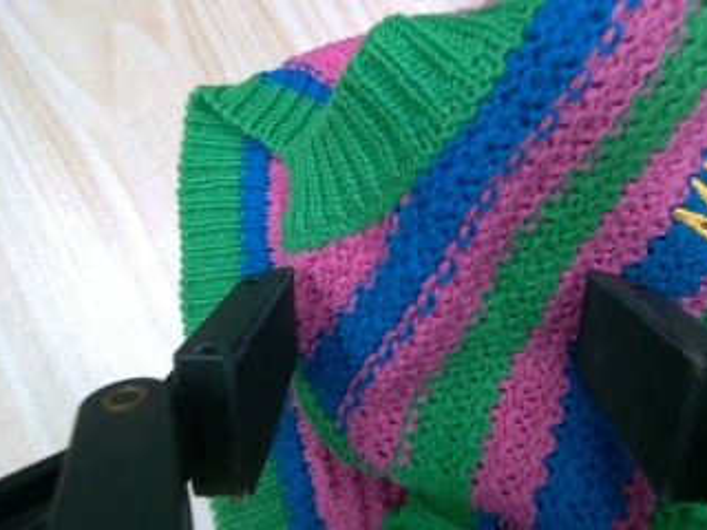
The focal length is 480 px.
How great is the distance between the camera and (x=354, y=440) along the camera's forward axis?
8.8 cm

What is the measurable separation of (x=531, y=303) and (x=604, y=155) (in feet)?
0.089

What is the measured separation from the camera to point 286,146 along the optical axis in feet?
0.415

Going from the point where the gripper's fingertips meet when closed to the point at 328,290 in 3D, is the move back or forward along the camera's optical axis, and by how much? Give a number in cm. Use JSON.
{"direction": "back", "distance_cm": 2.1}

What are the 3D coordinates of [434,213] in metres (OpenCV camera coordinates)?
(0.013, -0.009, 0.078)

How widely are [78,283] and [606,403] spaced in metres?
0.126

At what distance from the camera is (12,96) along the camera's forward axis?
146 millimetres

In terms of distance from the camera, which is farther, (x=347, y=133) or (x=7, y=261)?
(x=7, y=261)

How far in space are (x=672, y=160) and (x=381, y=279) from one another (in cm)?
5.2

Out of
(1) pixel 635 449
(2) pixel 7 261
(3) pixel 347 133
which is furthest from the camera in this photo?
(2) pixel 7 261

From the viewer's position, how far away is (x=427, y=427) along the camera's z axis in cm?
8.4

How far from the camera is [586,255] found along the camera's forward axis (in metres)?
0.079

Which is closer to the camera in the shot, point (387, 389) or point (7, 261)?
point (387, 389)

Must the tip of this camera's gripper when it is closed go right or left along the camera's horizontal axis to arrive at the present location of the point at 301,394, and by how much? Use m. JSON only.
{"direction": "left", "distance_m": 0.028}

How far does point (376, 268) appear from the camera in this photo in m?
0.085

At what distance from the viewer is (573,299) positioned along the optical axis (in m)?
0.082

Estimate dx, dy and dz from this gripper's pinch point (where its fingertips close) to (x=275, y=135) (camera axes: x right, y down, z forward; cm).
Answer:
(-3.8, -4.0, 1.6)

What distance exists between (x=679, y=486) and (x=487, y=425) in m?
0.030

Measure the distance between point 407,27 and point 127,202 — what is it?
9.1 cm

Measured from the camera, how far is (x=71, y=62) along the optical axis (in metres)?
0.147

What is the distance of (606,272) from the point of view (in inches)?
3.12

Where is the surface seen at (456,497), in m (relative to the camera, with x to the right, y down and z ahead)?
(0.018, 0.042, 0.084)

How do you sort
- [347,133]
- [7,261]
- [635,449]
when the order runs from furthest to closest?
[7,261]
[347,133]
[635,449]

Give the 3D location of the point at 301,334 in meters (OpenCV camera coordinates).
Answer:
(-0.010, 0.013, 0.094)

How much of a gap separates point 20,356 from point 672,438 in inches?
5.56

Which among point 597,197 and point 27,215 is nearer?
point 597,197

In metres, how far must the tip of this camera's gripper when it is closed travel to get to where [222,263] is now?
0.052
